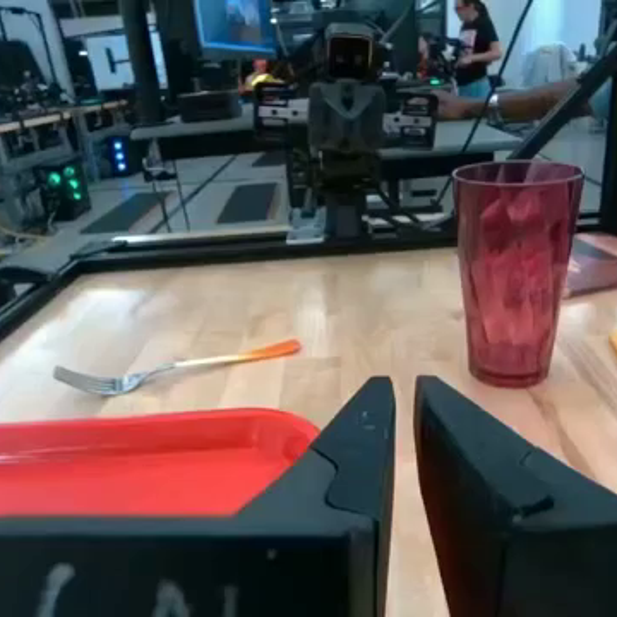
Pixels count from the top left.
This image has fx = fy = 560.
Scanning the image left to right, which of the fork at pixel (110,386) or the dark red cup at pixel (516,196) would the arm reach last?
The dark red cup
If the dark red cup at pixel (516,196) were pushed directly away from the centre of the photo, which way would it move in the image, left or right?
Right
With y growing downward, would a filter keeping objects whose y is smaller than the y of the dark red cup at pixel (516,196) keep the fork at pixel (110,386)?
No
